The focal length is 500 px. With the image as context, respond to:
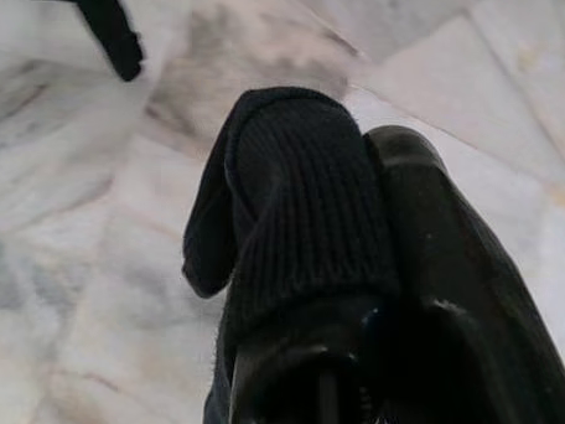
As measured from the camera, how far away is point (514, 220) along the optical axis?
0.745 meters

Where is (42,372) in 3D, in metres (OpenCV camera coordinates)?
(-0.334, 0.223, 0.716)

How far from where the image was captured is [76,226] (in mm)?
776

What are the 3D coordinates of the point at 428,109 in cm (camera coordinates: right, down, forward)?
(23.2, -16.3, 79.2)

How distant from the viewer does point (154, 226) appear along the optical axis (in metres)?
0.764

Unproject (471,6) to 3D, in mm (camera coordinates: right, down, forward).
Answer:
(322, -349, 832)

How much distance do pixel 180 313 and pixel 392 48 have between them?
21.13 inches

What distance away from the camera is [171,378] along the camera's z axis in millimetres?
699

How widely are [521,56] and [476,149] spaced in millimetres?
185

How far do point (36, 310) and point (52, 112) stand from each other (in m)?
0.325

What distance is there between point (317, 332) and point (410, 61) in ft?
2.641

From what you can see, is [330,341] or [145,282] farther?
[145,282]

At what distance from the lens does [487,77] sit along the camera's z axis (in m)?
0.801

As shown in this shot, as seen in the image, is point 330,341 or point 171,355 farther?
point 171,355

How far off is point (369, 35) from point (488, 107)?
0.227 metres

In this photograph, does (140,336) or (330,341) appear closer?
(330,341)

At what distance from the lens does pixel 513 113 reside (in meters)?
0.785

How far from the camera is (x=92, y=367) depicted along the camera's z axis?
711 mm

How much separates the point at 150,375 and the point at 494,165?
58.8cm

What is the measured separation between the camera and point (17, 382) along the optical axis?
715 millimetres

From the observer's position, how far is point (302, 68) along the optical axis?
0.822 metres
